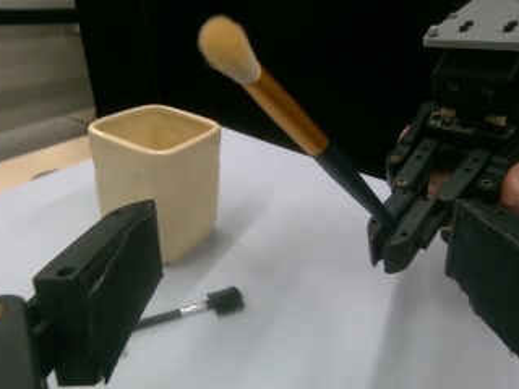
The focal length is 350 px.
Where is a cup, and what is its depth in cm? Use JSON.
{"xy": [159, 140], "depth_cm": 33.0}
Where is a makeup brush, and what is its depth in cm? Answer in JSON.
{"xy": [223, 41], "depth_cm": 6.6}
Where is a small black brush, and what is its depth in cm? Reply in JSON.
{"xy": [226, 302], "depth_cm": 27.3}
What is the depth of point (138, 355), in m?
0.230
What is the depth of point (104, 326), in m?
0.067
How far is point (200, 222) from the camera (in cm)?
30.9
